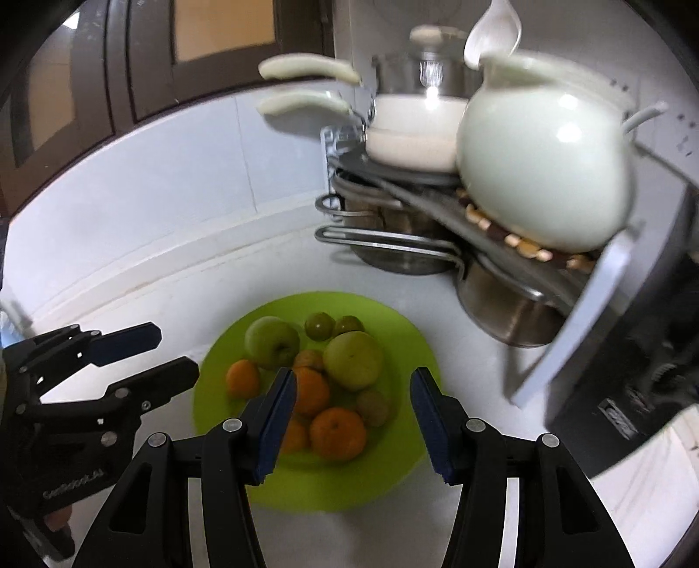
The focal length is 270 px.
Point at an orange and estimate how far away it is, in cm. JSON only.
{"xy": [338, 432], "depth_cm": 16.6}
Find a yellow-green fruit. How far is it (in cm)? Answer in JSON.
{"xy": [353, 359], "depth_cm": 20.1}
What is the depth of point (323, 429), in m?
0.169
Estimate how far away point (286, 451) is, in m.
0.173
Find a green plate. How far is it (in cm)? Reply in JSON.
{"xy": [304, 482], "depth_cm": 16.2}
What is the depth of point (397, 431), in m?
0.189
